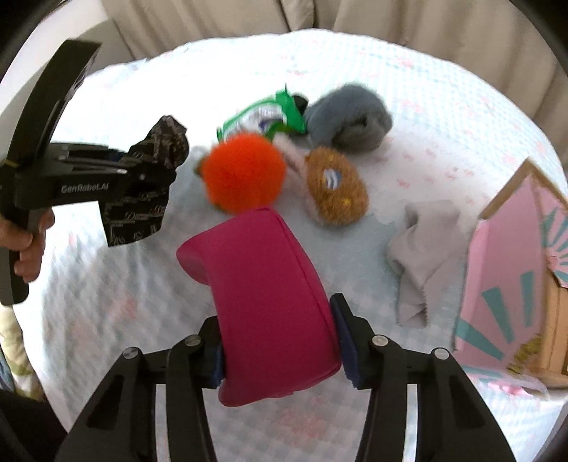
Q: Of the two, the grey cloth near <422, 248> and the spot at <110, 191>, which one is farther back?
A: The grey cloth near <422, 248>
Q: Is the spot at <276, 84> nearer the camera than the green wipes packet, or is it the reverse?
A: The green wipes packet
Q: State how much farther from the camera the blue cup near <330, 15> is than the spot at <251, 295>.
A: No blue cup in view
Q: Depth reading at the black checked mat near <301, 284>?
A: Not in the image
